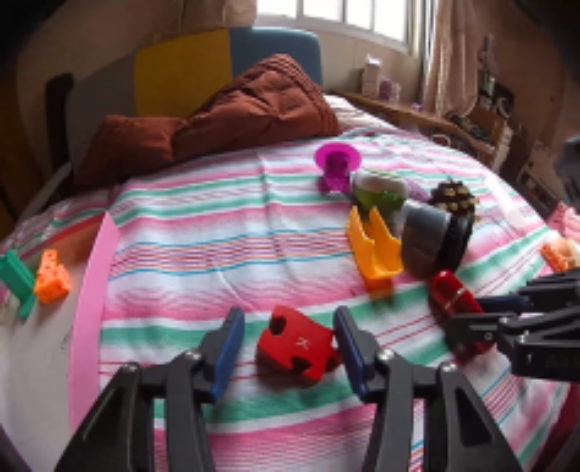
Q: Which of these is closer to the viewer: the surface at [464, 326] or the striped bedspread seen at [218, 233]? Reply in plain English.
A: Out of the surface at [464, 326] and the striped bedspread seen at [218, 233], closest to the camera is the surface at [464, 326].
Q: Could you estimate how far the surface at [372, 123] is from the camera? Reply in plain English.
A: The estimated depth of the surface at [372, 123] from the camera is 44.6 centimetres.
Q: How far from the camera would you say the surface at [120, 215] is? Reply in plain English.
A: In camera coordinates, the surface at [120, 215] has a depth of 19.6 centimetres.
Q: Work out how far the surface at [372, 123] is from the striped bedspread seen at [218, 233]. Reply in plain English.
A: Going straight from the surface at [372, 123] to the striped bedspread seen at [218, 233] covers 47.7 centimetres.
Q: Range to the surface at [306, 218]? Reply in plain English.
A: The distance from the camera to the surface at [306, 218] is 20.4 centimetres.
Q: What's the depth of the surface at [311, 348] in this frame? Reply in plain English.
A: Measured from the camera, the surface at [311, 348] is 10.6 centimetres away.
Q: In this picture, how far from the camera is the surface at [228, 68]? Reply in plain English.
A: The range from the camera to the surface at [228, 68] is 58.0 centimetres.
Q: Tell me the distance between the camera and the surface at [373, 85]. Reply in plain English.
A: The depth of the surface at [373, 85] is 77.7 centimetres.
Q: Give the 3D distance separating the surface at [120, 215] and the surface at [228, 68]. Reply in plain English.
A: The estimated distance from the surface at [228, 68] to the surface at [120, 215] is 73.8 centimetres.
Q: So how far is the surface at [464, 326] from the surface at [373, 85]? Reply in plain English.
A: The surface at [464, 326] and the surface at [373, 85] are 112.0 centimetres apart.
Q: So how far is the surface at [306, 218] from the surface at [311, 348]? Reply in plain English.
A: The surface at [306, 218] and the surface at [311, 348] sit about 12.7 centimetres from each other.
